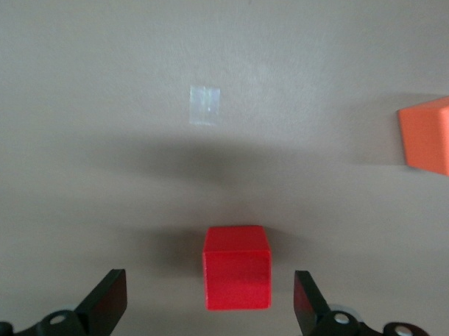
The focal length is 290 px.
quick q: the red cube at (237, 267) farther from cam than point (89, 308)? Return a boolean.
true
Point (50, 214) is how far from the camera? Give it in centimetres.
It's about 23.9 cm away.
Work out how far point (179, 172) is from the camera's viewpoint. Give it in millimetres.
It's about 233 mm away.
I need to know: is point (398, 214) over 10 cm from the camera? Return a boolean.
true
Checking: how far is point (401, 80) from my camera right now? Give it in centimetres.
Somewhere near 22.1 cm.
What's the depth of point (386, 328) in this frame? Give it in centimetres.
The depth is 9.8 cm.
